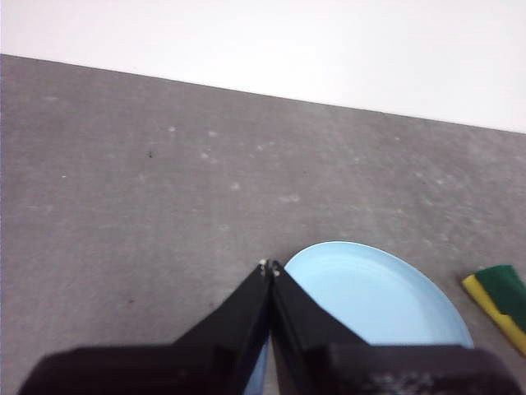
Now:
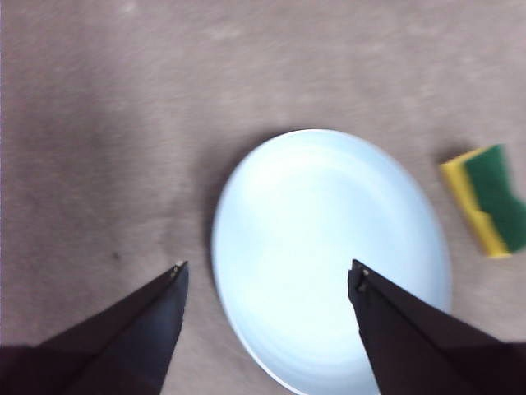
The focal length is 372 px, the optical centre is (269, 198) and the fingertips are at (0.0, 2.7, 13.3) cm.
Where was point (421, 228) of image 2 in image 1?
[449, 318]
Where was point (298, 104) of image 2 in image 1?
[339, 236]
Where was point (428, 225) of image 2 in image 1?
[453, 316]
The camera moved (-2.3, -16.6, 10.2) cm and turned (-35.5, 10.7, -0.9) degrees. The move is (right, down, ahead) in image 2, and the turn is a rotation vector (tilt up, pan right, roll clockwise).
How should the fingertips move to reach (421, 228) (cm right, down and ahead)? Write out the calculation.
Same point in image 1: (449, 318)
Lens distortion: small
Without the rotation = (449, 318) rotated by (35.5, -10.7, 0.9) degrees = (368, 81)
Shift in y = 81 − 228 = -147 px
Pixels from centre = 81 − 198 = -117 px
Depth = (focal length × move down − pixels from centre × move ahead) ÷ shift = (372 × (-16.6) − (-117) × 10.2) ÷ (-147) = (-6175.2 − (-1193.4)) ÷ (-147) = -4981.8 ÷ (-147) = 33.9 cm
Right of the camera = (x − centre x) × depth ÷ focal length = (421 − 269) × 33.9 ÷ 372 = 13.9 cm
Down from the camera = (y − centre y) × depth ÷ focal length = (228 − 198) × 33.9 ÷ 372 = 2.7 cm
From the fingertips = (right, down, depth) − fingertips = (13.9, 2.7, 33.9) − (0.0, 2.7, 13.3) = (13.9, 0.0, 20.6) cm
Between the fingers? no
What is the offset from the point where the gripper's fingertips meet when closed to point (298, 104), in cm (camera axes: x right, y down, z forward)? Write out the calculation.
Same point in image 1: (339, 236)
Lens distortion: small
Without the rotation = (339, 236) rotated by (35.5, -10.7, 0.9) degrees = (273, -12)
Shift in y = -12 − 104 = -116 px
Pixels from centre = -12 − 198 = -210 px
Depth = (focal length × move down − pixels from centre × move ahead) ÷ shift = (372 × (-16.6) − (-210) × 10.2) ÷ (-116) = (-6175.2 − (-2142)) ÷ (-116) = -4033.2 ÷ (-116) = 34.8 cm
Right of the camera = (x − centre x) × depth ÷ focal length = (298 − 269) × 34.8 ÷ 372 = 2.7 cm
Down from the camera = (y − centre y) × depth ÷ focal length = (104 − 198) × 34.8 ÷ 372 = -8.8 cm
From the fingertips = (right, down, depth) − fingertips = (2.7, -8.8, 34.8) − (0.0, 2.7, 13.3) = (2.7, -11.5, 21.5) cm
Between the fingers? no
